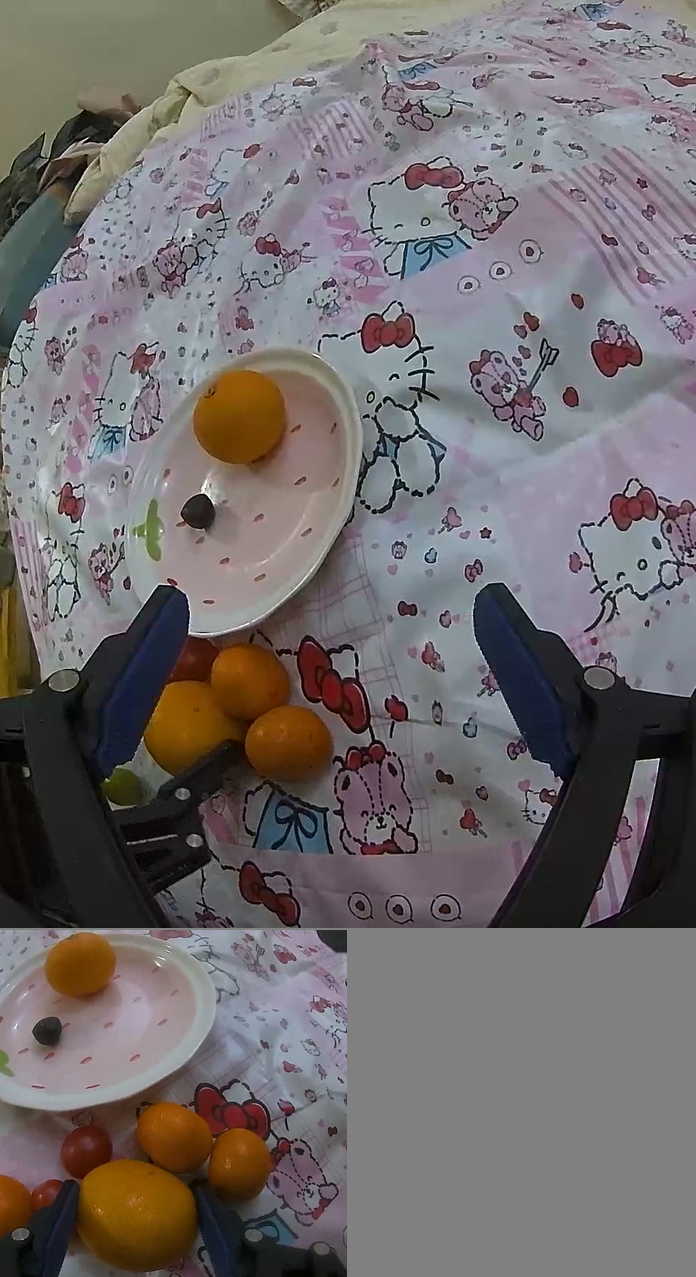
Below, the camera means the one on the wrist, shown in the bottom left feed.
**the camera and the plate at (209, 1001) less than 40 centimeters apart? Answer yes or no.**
Yes.

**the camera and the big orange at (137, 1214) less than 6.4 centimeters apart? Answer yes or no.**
No.

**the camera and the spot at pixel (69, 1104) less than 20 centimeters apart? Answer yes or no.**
Yes.

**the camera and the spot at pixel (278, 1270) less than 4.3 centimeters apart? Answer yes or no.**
No.

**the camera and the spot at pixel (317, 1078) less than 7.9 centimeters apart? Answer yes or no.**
No.

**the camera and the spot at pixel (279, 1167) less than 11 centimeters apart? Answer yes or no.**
No.

